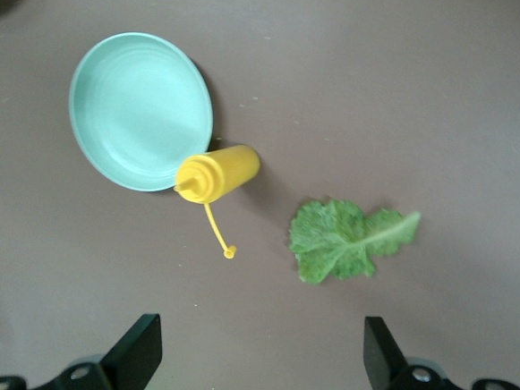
<question>Would moving right or moving left take the gripper away from the plate near (x=141, y=111)?</question>
<answer>right</answer>
<question>The plate near (x=141, y=111) needs to end up where the yellow squeeze bottle near (x=209, y=174) is; how far left/right, up/down and forward/back should it go by the camera's axes? Give it in cm. Count right and down and forward as positive.</question>
<answer>[12.6, 9.6, -14.9]</answer>
